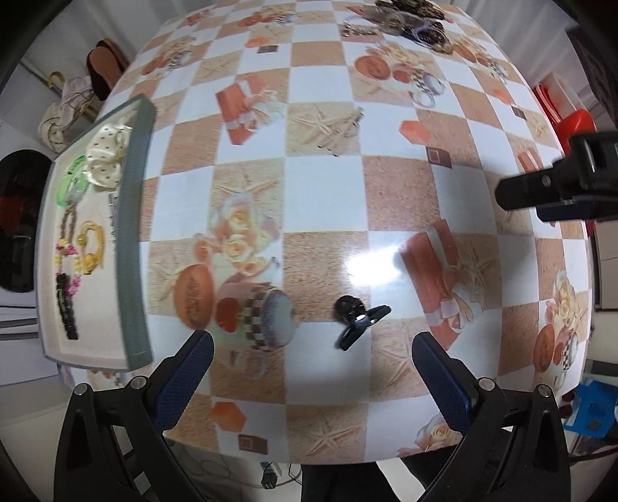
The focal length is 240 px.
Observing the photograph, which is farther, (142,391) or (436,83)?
(436,83)

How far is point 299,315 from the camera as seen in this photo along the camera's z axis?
17.2cm

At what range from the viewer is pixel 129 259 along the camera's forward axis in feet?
0.544

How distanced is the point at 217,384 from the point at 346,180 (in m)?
0.197

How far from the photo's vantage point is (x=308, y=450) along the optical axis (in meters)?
0.155

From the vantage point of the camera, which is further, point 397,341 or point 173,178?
point 173,178

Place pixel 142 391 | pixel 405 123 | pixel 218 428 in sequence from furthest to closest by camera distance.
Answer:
1. pixel 405 123
2. pixel 218 428
3. pixel 142 391

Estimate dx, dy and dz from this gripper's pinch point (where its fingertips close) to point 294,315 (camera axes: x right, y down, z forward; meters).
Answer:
(-0.012, 0.003, 0.041)

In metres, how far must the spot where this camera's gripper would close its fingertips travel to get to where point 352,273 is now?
0.060

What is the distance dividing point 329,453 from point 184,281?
0.625ft

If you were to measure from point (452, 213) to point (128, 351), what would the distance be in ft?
0.962

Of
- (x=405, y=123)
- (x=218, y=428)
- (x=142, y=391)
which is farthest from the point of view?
(x=405, y=123)

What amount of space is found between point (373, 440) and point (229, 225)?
215 mm

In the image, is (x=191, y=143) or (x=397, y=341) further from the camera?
(x=191, y=143)

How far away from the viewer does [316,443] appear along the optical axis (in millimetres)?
156

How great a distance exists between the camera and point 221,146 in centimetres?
19.2

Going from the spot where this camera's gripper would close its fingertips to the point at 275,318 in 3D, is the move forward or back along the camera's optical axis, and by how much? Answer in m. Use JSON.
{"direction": "forward", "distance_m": 0.041}

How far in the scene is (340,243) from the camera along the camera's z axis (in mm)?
177

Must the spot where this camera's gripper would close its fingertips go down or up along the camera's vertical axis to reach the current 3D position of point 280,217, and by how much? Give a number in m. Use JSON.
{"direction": "up", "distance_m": 0.070}

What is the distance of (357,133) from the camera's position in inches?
7.39

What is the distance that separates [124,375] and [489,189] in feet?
1.347

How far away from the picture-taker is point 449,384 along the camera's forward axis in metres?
0.066

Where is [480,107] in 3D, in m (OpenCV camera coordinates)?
(0.207, -0.191, 0.189)

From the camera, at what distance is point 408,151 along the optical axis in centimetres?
18.4

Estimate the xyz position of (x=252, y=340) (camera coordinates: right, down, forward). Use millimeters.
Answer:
(-45, 59, 170)

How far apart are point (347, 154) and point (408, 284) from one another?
0.118 m

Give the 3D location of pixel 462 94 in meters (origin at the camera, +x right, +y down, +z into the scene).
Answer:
(0.186, -0.208, 0.192)
